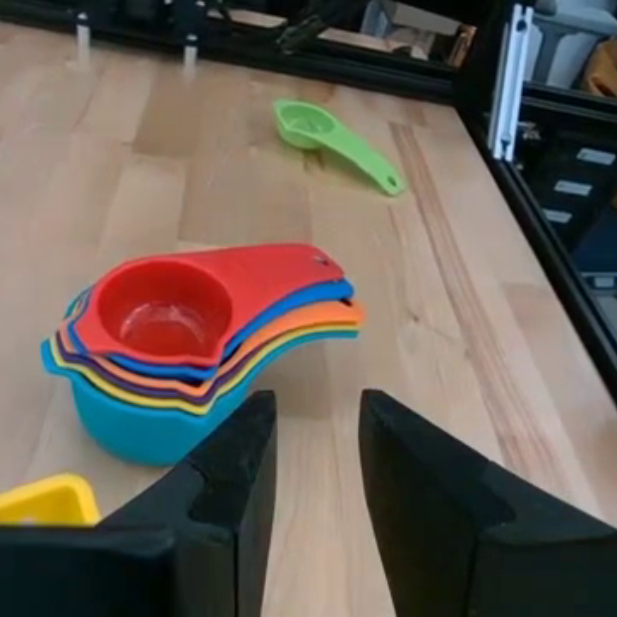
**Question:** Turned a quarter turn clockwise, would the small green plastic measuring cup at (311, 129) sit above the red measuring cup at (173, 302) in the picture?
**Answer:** no

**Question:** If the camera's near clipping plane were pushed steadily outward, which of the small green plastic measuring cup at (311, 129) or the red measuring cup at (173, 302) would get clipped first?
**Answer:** the red measuring cup

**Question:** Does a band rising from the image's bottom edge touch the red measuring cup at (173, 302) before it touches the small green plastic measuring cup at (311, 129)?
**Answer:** yes

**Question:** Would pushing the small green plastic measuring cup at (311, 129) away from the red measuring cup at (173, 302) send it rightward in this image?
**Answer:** yes

